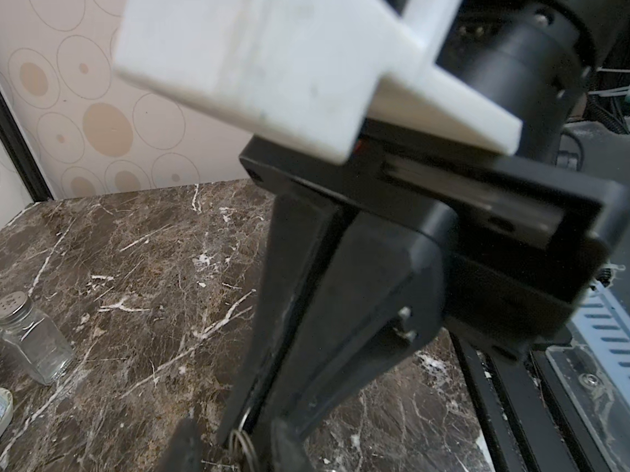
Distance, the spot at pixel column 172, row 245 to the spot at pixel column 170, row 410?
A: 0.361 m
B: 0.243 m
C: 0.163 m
B: 0.243 m

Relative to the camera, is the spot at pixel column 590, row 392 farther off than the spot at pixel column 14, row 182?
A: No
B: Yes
A: No

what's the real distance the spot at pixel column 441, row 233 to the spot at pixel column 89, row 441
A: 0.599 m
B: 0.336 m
B: 0.336 m

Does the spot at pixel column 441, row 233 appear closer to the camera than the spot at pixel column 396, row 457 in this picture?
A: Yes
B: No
A: Yes

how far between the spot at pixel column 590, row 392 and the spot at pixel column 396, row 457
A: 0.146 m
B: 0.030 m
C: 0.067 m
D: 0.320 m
A: 0.146 m

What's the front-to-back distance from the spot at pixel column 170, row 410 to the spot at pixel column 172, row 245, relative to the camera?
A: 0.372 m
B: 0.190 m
B: 0.190 m

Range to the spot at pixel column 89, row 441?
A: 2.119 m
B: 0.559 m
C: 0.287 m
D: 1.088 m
C: 0.287 m

